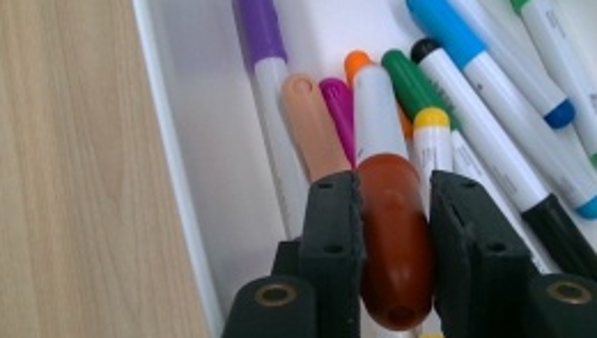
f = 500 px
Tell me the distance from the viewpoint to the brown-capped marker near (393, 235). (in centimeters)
9 cm.
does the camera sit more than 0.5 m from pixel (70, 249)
No.
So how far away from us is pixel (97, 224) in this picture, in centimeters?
23 cm.
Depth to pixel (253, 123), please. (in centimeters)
23 cm.
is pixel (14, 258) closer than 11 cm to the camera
No.
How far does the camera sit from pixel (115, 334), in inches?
8 in.
